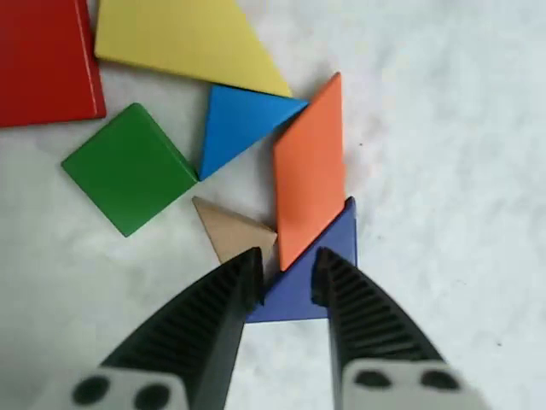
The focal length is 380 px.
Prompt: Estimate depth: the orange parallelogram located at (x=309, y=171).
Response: Roughly 5.5 in from the viewpoint.

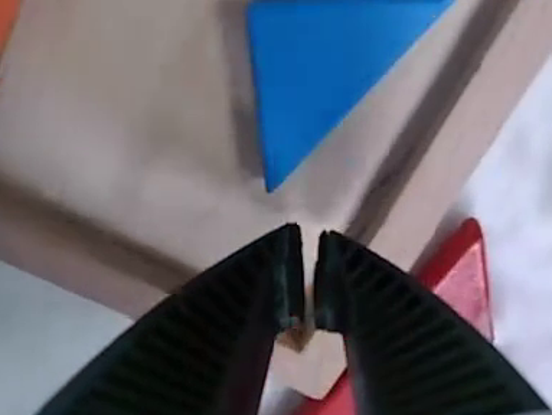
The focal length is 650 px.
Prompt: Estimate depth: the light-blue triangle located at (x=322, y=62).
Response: Roughly 4.4 in from the viewpoint.

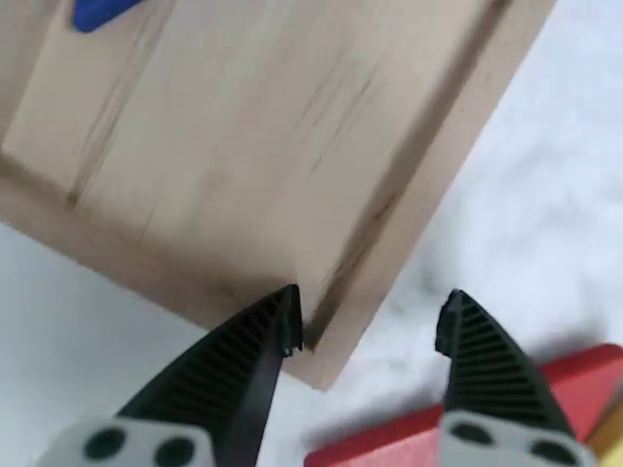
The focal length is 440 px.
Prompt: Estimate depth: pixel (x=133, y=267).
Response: Roughly 4.8 in from the viewpoint.

